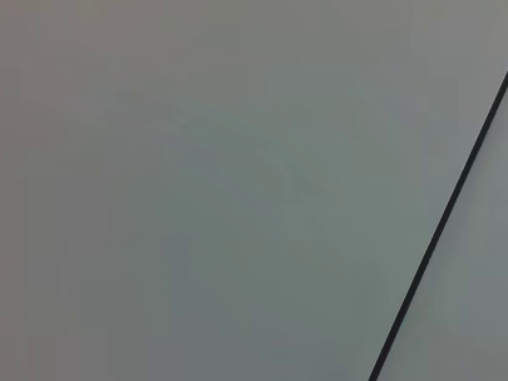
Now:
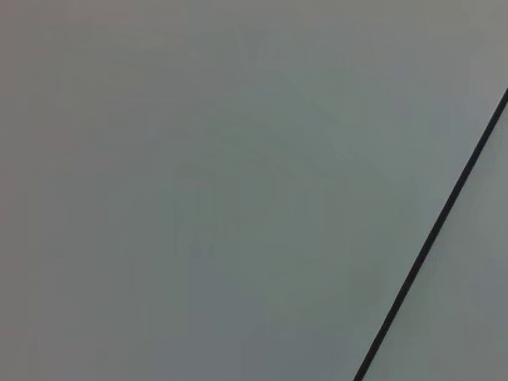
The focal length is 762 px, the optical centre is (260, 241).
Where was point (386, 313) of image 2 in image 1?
out of view
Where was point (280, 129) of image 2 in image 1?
[246, 230]
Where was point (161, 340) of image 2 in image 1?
out of view
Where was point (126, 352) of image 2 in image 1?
out of view
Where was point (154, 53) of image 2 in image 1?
[124, 163]
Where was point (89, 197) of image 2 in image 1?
[65, 305]
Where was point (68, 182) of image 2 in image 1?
[43, 291]
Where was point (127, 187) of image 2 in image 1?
[101, 293]
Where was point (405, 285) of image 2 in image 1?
[373, 375]
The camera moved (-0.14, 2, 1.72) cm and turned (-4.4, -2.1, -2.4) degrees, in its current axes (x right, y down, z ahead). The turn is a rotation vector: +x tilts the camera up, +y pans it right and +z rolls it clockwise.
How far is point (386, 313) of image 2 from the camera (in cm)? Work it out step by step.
Match in image 1: out of view, so can't triangulate
Depth by eye ≈ 38.2 cm
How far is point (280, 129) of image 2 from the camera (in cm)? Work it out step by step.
Match in image 1: (246, 230)
Lens distortion: small
Without the rotation = (246, 230) rotated by (4.4, 2.1, 2.4) degrees = (276, 171)
Disparity in y = 171 - 129 = 42 px
Pixels from centre = 171 - 241 = -70 px
Depth = (focal length * move down - pixels from centre * move ahead) / disparity = (762 * 2 - (-70) * 1.72) / 42 = (1524 - (-120.4)) / 42 = 1644.4 / 42 = 39.2 cm
